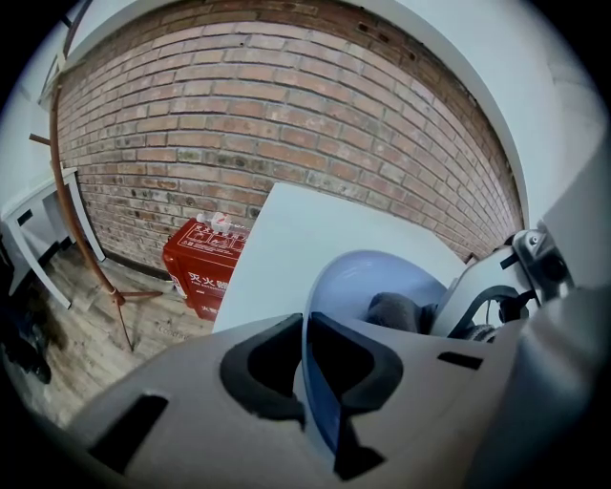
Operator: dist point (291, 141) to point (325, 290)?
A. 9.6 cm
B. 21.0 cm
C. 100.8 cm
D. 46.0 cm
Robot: D.
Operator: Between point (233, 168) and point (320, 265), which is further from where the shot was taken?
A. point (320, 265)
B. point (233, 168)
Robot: B.
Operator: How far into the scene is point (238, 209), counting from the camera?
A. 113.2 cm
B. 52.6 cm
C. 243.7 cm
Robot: B.
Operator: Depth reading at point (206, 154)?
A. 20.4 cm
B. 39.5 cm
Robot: B.
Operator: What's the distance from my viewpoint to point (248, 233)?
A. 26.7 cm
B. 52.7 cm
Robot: B.
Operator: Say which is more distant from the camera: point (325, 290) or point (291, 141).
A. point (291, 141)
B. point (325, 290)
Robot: A.
